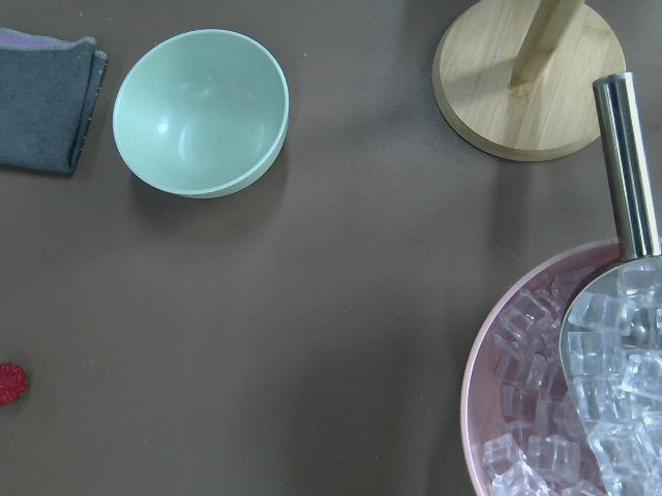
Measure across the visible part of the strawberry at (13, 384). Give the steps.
True size ≈ 2.9 cm
Edge pixels: (13, 364), (13, 402)
Apparent size = 402 - 364 = 38 px
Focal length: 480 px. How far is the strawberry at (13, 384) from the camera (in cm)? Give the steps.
Distance = focal length · true size / apparent size = 480 · 2.9 / 38 = 36.6 cm
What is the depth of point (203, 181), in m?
0.384
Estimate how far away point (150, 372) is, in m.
0.374
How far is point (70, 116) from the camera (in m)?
0.416
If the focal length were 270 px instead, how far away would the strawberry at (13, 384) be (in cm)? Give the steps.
Distance = focal length · true size / apparent size = 270 · 2.9 / 38 = 20.6 cm
